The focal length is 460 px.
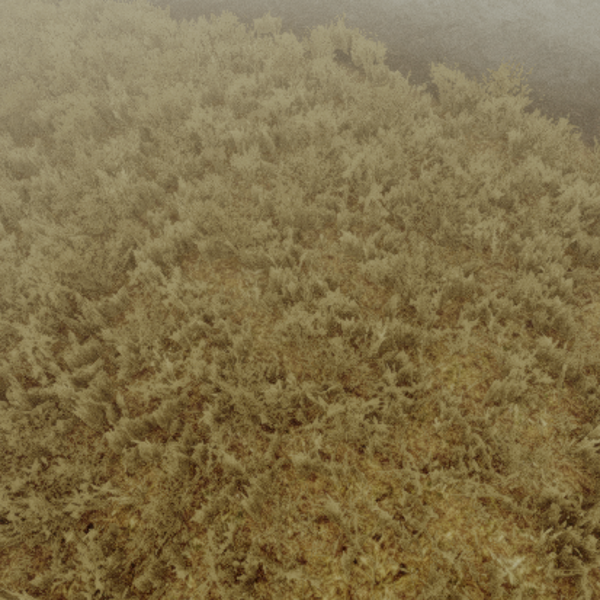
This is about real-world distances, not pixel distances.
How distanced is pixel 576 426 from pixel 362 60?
5531 millimetres

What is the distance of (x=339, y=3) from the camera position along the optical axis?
827 cm

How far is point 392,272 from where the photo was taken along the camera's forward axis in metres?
4.38

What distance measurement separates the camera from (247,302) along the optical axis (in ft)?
16.0

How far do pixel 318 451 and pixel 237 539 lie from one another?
924 mm

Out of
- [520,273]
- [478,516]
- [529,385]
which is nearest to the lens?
[478,516]

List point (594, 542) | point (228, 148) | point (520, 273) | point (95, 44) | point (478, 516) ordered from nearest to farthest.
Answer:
point (594, 542)
point (478, 516)
point (520, 273)
point (228, 148)
point (95, 44)

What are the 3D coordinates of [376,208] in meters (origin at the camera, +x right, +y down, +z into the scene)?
(0.87, -1.01, 5.13)

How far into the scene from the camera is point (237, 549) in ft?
11.8

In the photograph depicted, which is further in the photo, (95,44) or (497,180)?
(95,44)

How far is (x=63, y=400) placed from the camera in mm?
4325

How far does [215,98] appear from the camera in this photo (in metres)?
6.93

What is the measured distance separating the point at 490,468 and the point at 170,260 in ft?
12.2

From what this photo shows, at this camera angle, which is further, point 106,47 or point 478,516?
point 106,47

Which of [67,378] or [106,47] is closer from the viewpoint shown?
[67,378]

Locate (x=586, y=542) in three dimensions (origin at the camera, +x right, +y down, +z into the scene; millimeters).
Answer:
(1973, 1669, 3017)

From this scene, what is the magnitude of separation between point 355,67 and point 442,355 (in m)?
4.93

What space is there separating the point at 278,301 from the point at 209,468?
1.67 m

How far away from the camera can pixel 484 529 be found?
11.3 feet

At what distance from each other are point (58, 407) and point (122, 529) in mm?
1354

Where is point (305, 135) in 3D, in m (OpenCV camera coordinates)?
(0.10, -2.04, 5.85)

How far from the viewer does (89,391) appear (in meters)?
4.16

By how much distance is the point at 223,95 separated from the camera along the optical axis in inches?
264
